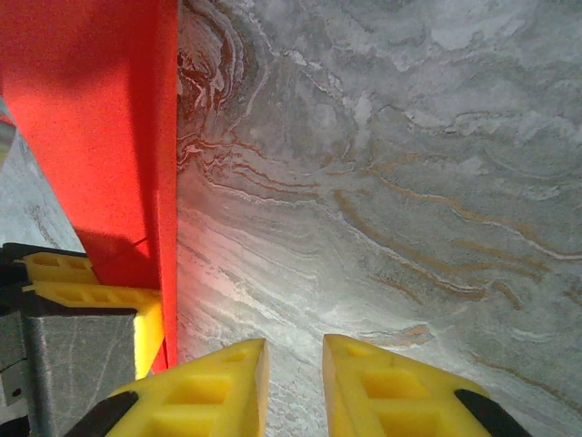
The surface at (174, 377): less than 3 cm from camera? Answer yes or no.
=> no
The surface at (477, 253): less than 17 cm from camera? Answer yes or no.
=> yes
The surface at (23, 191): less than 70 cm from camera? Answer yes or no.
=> yes
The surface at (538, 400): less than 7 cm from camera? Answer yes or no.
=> no
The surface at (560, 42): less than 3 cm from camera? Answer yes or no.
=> no
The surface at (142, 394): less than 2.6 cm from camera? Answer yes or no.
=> no
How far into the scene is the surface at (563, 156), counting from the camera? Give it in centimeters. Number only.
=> 8
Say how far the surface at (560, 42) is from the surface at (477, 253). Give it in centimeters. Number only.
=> 5
